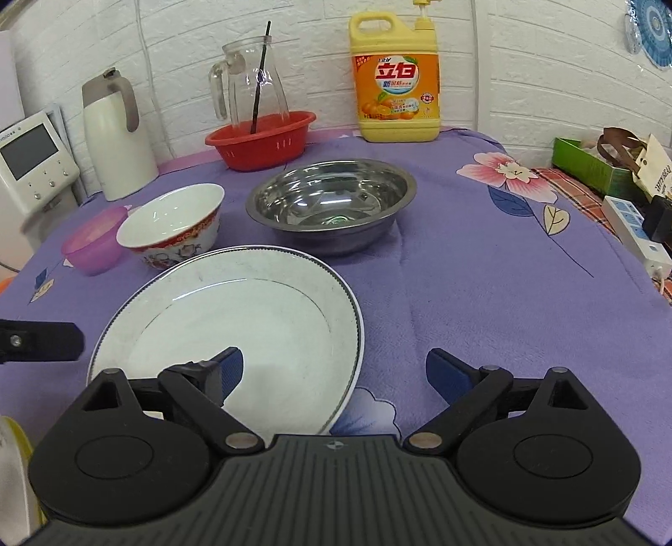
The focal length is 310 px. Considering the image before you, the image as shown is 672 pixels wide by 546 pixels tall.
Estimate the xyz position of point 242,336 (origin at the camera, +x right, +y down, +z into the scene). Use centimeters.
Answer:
(-6.1, 4.1, 19.3)

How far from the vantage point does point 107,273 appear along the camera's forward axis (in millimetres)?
287

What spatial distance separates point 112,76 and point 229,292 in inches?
21.45

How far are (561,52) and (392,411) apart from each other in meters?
0.80

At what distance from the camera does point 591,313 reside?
171 mm

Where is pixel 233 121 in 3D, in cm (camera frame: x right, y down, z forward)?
(-16.4, -24.3, 44.1)

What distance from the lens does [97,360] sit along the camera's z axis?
0.15 meters

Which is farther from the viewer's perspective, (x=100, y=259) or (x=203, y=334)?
(x=100, y=259)

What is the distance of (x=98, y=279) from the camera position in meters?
0.28

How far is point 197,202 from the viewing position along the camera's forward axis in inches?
11.81

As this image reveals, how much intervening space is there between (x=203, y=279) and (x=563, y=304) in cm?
27.0

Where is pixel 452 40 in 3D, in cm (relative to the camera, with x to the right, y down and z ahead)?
(23.0, -46.0, 46.3)

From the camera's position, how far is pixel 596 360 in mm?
143

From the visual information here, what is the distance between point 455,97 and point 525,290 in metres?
0.52

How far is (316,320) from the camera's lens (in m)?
0.19

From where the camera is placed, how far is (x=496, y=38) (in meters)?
0.44

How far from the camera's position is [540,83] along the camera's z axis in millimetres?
495

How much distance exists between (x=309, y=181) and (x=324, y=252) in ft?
0.32

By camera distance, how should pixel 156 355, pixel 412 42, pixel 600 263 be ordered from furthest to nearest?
pixel 412 42 > pixel 600 263 > pixel 156 355

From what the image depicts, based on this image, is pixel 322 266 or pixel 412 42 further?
pixel 412 42

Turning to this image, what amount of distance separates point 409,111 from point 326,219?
0.31 meters

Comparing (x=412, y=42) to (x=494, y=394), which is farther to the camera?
(x=412, y=42)

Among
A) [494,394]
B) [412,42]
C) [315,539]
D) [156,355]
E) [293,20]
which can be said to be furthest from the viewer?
[293,20]
